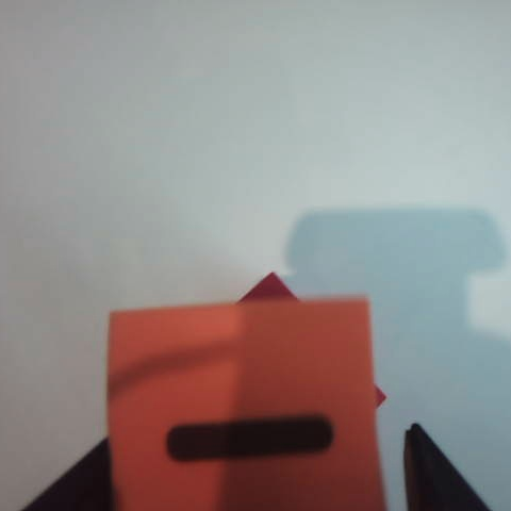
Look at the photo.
Operator: What is the up/down distance the TCP must travel in the tool frame to align with the orange block in centimeters? Leave out the unit. Count down as positive.
Robot: -1.1
Operator: If I'm looking through this camera, how far away is the orange block in centimeters? Leave out the unit.
Robot: 8.9
